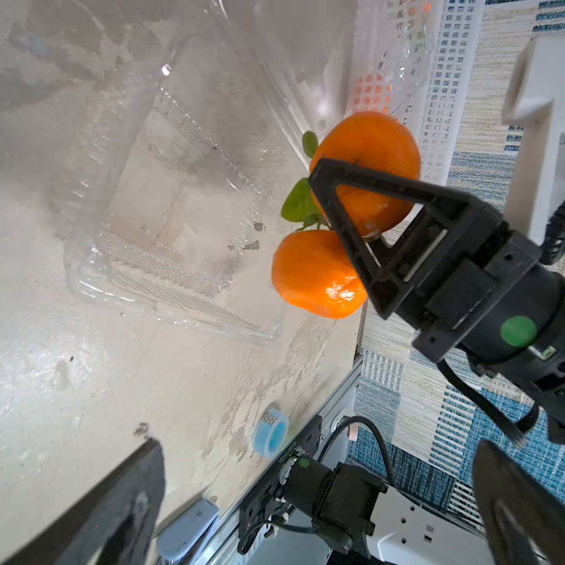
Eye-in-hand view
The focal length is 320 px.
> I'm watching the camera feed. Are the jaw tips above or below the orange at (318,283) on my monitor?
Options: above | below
below
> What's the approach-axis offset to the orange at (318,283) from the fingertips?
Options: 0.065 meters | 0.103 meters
0.103 meters
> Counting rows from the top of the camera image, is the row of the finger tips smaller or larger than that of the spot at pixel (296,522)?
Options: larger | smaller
smaller
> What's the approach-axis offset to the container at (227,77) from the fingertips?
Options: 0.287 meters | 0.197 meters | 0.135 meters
0.197 meters
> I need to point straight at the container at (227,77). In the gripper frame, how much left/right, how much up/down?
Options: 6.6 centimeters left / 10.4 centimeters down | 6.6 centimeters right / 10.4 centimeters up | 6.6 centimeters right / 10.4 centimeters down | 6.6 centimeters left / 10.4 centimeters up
6.6 centimeters left / 10.4 centimeters up
